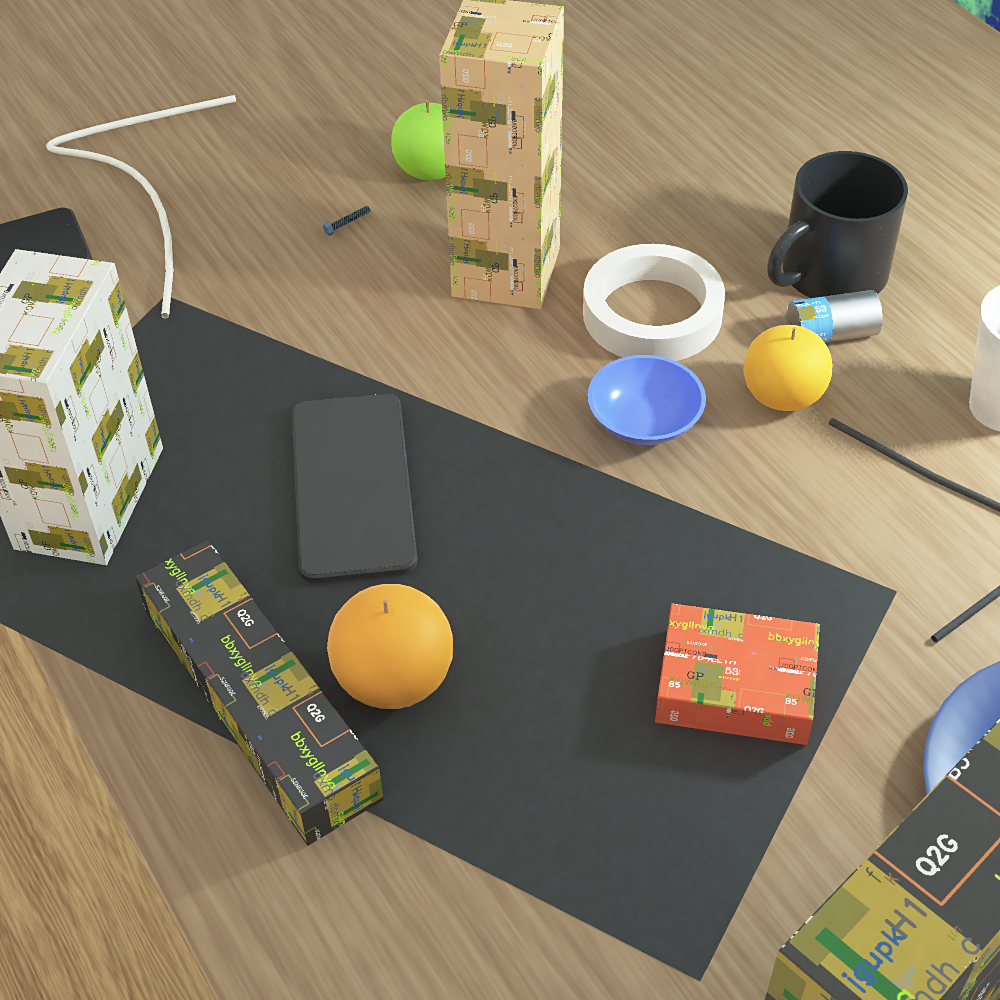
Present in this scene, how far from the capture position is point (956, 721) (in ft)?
3.05

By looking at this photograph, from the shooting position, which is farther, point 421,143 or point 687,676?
point 421,143

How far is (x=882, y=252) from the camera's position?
115.6 centimetres

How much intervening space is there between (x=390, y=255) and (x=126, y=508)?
309 mm

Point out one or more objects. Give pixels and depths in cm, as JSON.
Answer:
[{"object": "bolt", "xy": [344, 220], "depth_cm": 124.6}]

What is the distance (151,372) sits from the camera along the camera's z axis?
114.9 cm

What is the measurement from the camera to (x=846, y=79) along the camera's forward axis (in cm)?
136.7

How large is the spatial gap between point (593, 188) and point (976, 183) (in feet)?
1.00

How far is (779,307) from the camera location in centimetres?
118.3

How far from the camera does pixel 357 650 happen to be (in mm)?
915

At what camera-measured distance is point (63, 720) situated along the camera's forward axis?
205.9 cm

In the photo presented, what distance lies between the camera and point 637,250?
46.89 inches

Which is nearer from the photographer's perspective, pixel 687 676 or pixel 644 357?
pixel 687 676

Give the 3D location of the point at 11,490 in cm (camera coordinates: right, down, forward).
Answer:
(-30.5, -0.6, 99.3)

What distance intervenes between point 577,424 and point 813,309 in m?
0.19

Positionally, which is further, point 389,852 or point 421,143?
point 421,143

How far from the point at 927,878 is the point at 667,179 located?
2.511 ft

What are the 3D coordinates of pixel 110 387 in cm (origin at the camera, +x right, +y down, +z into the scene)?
(-24.3, -7.0, 99.5)
